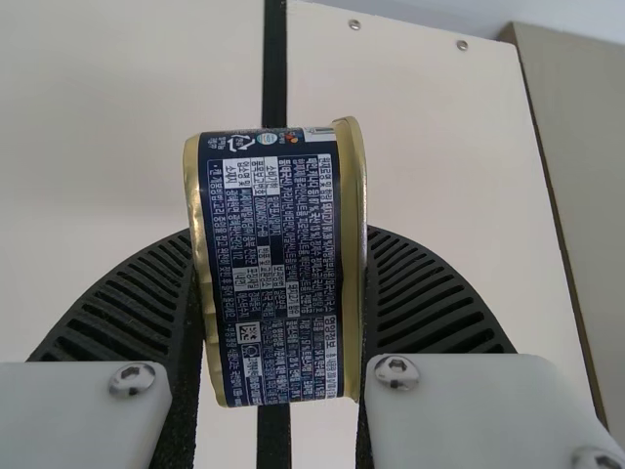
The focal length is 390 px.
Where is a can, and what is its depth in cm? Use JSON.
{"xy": [276, 195], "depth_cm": 9.6}
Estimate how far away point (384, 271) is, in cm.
10.0
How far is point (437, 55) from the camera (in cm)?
45.4
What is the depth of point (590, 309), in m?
0.425
